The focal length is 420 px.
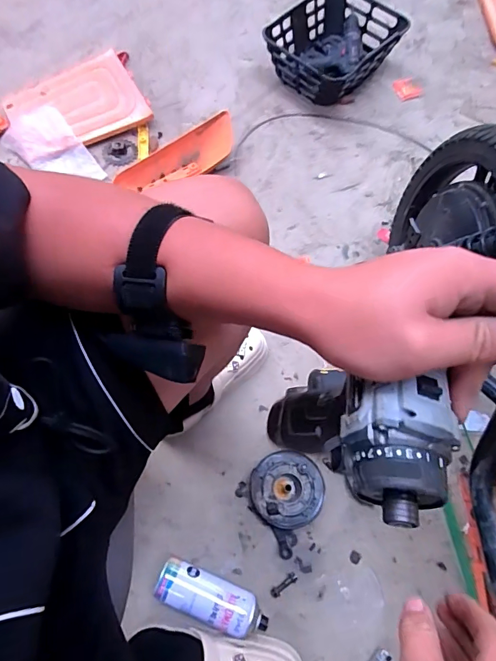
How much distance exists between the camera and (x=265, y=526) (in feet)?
2.473

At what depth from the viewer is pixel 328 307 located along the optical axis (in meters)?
0.232

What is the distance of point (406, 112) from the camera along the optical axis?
1.204 meters

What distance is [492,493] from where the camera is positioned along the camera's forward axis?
1.651 ft

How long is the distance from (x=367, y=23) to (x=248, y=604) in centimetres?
150.5

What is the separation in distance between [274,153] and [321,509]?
87.4 cm

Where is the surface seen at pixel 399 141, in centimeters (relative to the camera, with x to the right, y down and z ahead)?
(41.1, -51.8, 116.0)

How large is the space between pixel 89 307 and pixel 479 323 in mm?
264

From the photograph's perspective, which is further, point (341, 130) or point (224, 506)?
point (341, 130)

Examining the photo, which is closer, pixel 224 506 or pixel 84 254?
pixel 84 254

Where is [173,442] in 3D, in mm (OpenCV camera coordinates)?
(-148, 219, 802)

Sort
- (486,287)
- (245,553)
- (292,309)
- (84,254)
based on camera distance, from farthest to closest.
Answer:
(245,553) > (84,254) > (292,309) > (486,287)

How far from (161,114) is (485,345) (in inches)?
47.19

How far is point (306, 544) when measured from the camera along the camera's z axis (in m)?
0.742

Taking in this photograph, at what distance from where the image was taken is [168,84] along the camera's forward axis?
1.200 meters

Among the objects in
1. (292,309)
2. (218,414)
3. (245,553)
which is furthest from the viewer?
(218,414)

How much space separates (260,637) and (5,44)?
1.654 meters

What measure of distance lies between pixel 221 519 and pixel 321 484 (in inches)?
7.65

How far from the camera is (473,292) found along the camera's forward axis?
0.693 ft

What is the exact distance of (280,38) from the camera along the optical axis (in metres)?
1.190

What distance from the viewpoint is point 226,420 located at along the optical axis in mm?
824

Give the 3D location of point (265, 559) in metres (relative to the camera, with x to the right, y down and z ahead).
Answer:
(0.029, 0.405, 0.733)
